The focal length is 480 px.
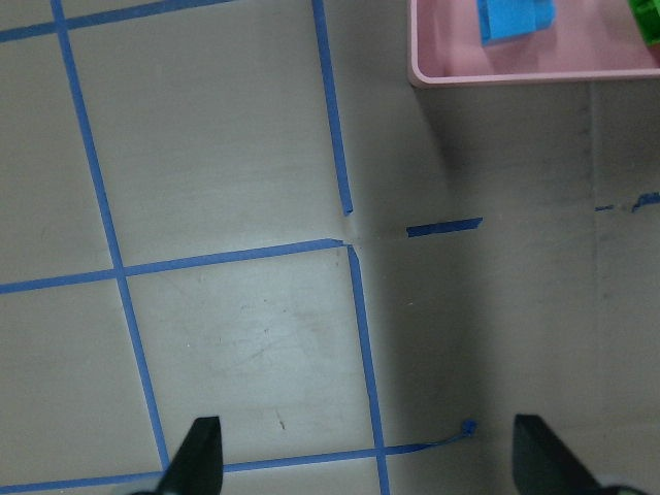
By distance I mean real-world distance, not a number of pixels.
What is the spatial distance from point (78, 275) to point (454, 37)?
441 millimetres

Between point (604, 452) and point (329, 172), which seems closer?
point (329, 172)

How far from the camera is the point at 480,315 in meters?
0.491

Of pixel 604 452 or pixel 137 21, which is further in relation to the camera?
pixel 604 452

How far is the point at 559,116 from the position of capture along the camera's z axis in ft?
1.475

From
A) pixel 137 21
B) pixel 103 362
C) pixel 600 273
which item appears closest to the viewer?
pixel 137 21

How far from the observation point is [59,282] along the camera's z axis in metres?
0.499

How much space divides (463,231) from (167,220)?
297 millimetres

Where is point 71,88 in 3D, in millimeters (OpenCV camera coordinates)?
(-254, -153, 459)

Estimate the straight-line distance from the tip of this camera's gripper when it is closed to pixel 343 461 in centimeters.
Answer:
41.2

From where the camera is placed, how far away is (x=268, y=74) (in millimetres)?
451

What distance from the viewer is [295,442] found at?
0.528m

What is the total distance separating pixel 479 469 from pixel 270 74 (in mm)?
471

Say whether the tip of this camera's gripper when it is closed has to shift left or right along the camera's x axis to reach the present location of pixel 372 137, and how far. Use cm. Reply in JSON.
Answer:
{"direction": "right", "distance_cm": 2.5}

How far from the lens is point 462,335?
496 millimetres

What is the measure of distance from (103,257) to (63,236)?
45 mm

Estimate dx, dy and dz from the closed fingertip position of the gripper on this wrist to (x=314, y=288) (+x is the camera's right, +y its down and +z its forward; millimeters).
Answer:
(-33, -16, 331)

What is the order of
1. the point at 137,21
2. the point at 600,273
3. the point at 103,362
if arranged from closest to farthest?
the point at 137,21, the point at 600,273, the point at 103,362

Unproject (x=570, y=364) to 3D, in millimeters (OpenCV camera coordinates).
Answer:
(247, 124, 499)

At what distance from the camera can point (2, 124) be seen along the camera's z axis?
46.8 cm

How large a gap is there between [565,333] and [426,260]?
165 mm

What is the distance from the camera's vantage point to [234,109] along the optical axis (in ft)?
1.503

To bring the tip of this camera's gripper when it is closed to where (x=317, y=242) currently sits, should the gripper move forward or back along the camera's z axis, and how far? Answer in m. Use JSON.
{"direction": "forward", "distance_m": 0.321}

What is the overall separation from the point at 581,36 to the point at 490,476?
18.09 inches

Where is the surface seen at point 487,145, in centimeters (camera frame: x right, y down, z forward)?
(14.6, -9.7, 45.7)

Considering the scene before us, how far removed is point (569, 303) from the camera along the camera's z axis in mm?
486
